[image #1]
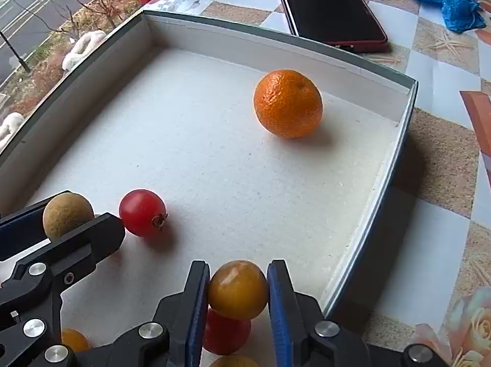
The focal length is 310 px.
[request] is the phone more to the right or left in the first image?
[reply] right
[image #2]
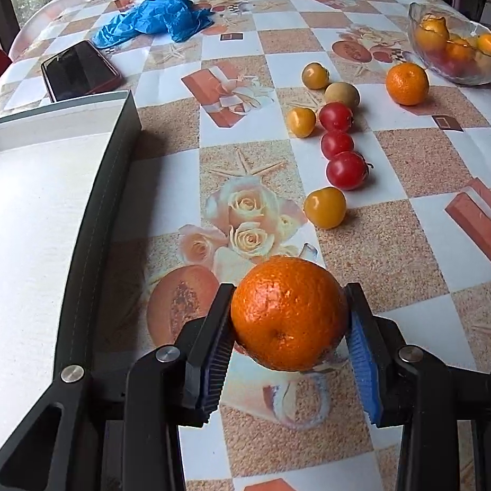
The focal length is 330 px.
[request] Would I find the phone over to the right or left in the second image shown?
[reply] left
